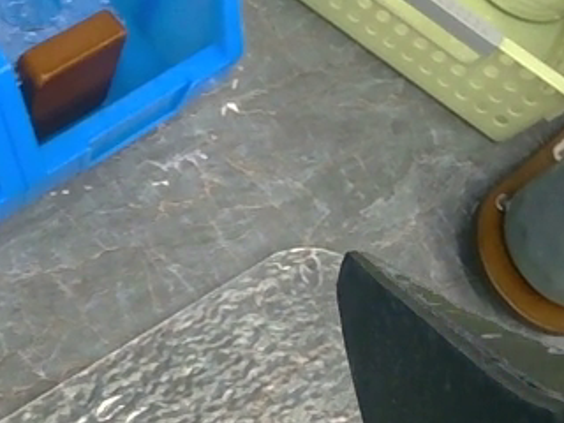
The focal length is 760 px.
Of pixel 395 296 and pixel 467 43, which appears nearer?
pixel 395 296

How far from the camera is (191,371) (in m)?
0.417

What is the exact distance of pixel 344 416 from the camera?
443 mm

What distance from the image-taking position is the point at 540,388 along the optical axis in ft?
0.295

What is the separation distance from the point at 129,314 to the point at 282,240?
0.348 feet

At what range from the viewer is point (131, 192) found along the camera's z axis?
441 millimetres

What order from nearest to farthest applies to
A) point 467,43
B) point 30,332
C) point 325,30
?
point 30,332 → point 467,43 → point 325,30

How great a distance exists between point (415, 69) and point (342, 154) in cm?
7.9

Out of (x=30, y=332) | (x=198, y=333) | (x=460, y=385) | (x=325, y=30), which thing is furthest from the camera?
(x=325, y=30)

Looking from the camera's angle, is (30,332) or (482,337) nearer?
(482,337)

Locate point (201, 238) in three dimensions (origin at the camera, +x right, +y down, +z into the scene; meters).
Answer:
(-0.048, 0.016, 0.448)

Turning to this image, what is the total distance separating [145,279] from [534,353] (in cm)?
34.2

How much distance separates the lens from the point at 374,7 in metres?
0.507

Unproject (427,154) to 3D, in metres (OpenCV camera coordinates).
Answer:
(0.093, -0.038, 0.532)

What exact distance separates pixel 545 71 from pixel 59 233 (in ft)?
0.972

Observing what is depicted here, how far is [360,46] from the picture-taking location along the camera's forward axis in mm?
544

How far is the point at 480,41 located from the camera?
47.3 cm

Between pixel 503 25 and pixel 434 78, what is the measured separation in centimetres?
10.2

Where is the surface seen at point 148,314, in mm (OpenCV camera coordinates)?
(-75, 57, 420)

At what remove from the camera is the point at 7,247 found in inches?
15.79

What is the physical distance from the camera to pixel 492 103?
522mm
